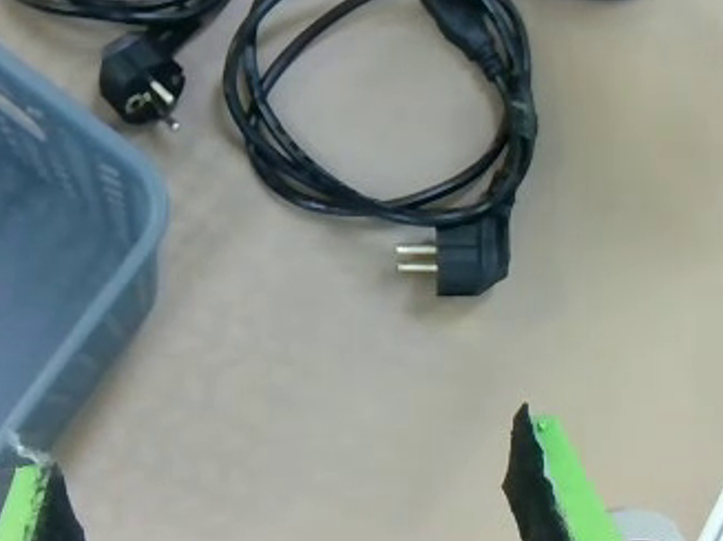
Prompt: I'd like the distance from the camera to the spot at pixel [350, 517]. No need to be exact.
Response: 361 millimeters

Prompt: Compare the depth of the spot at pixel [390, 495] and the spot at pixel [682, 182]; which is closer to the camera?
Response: The spot at pixel [390, 495]

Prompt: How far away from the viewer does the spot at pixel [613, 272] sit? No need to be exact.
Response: 406 millimeters

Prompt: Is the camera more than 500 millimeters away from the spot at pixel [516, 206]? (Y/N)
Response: N

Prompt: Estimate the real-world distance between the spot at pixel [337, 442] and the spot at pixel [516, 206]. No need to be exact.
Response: 149 millimeters

